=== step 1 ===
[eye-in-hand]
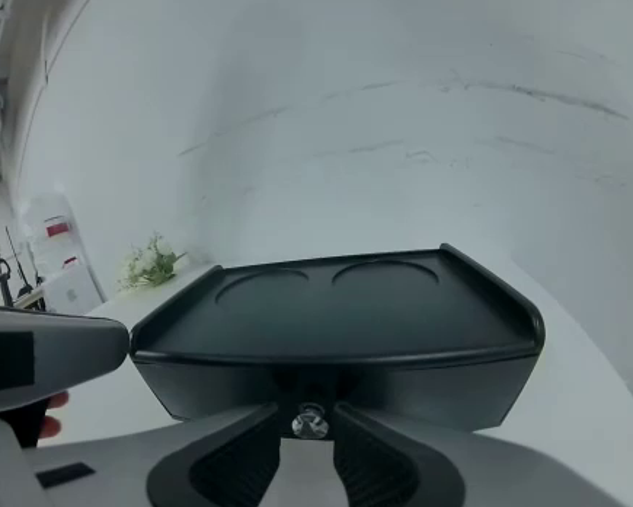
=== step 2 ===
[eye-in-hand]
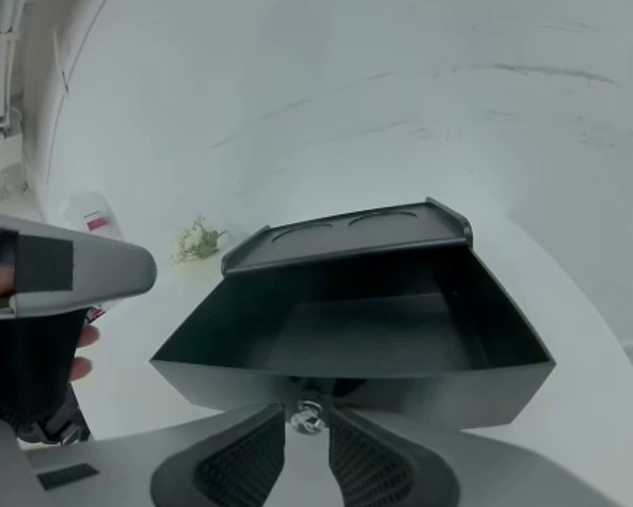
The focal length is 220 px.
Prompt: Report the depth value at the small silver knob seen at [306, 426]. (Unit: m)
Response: 0.088 m, roughly.

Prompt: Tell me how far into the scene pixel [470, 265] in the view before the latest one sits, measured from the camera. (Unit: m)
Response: Approximately 0.145 m.

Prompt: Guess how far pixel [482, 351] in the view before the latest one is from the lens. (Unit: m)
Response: About 0.074 m from the camera.

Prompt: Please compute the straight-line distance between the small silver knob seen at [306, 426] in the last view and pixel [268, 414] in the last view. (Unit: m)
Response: Somewhere around 0.026 m.

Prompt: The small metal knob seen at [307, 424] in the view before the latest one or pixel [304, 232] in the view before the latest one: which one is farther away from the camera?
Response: The farther one is pixel [304, 232] in the view before the latest one.

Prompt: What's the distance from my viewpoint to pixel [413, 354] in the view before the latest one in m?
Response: 0.096 m, roughly.

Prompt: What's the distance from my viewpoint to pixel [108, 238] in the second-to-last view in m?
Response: About 0.748 m.

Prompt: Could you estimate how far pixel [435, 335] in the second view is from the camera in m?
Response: Pixel [435, 335] in the second view sits about 0.153 m away.

